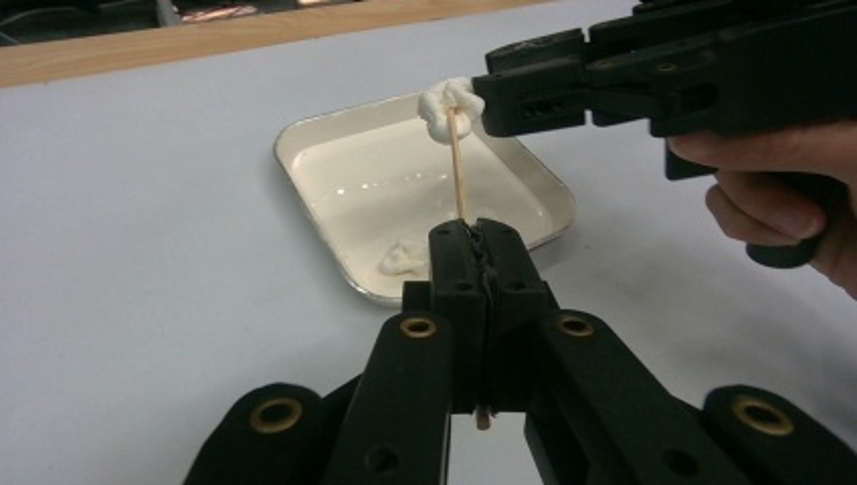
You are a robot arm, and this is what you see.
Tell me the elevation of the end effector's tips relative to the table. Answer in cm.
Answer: 11.0 cm.
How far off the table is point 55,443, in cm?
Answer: 0.0 cm.
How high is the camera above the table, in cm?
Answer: 20.2 cm.
